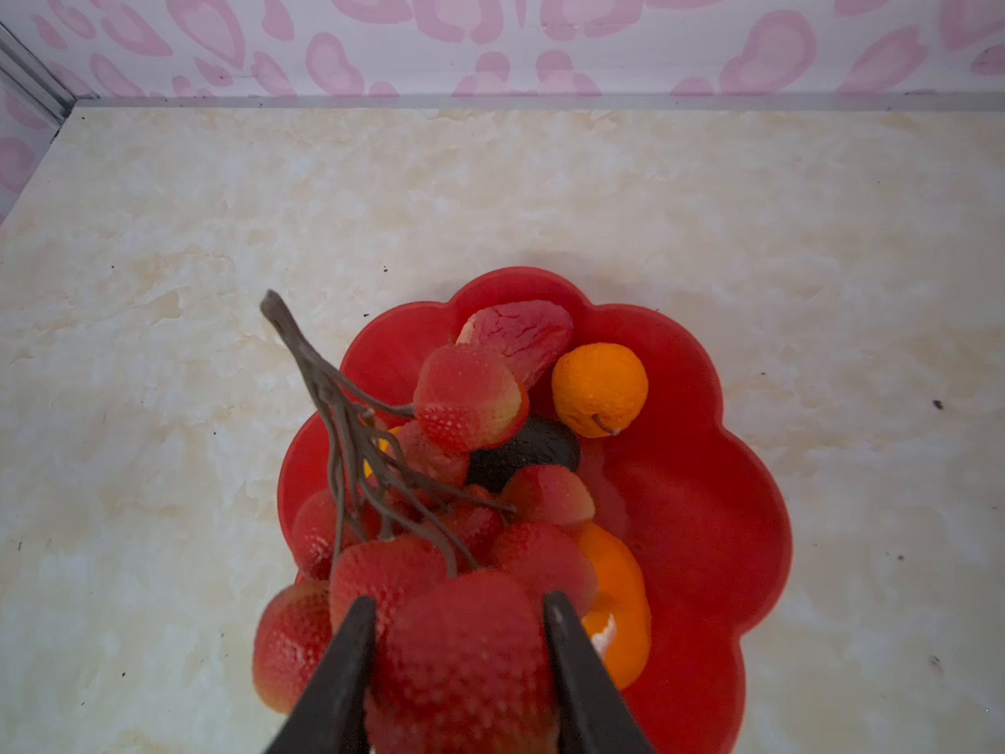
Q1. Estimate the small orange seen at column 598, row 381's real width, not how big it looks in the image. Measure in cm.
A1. ~4.9 centimetres

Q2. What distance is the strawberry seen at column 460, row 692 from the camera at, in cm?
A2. ~6.4 centimetres

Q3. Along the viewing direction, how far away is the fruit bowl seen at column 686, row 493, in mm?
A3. ~222 millimetres

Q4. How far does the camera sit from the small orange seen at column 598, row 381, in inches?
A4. ~8.8 inches

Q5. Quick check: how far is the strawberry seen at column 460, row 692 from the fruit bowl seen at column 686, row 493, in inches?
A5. ~7.8 inches

